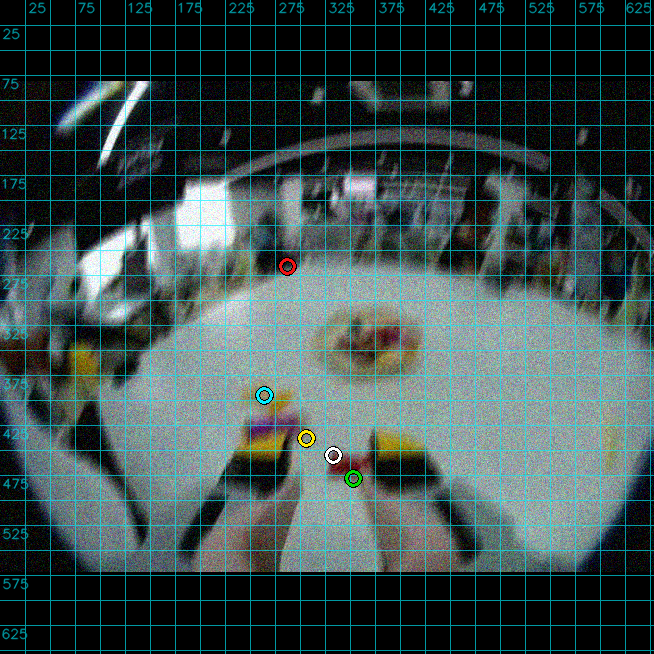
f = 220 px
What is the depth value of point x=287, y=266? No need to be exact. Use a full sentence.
From where the picture was taken, point x=287, y=266 is about 2.57 metres away.
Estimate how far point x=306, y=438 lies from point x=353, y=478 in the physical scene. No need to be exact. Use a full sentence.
Point x=306, y=438 lies at a distance from point x=353, y=478 of about 0.08 metres.
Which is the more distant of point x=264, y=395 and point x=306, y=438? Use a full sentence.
Comparing how far point x=264, y=395 and point x=306, y=438 are from the camera, the farther is point x=264, y=395.
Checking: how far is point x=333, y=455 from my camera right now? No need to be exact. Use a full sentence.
The z-distance from the camera to point x=333, y=455 is 0.22 metres.
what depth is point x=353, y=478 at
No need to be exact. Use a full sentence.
Point x=353, y=478 lies at roughly 0.20 metres from the camera.
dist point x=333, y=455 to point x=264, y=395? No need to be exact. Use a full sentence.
The vector from point x=333, y=455 to point x=264, y=395 has a length of 0.13 metres.
